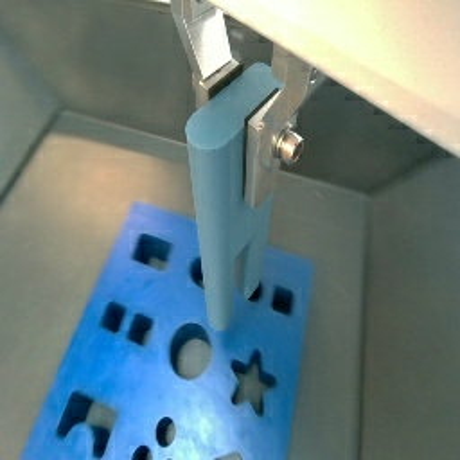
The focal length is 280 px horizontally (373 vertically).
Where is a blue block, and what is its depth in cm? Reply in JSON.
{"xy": [117, 390], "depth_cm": 27.1}
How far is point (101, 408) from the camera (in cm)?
30.4
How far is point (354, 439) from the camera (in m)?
0.293
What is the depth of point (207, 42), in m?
0.124
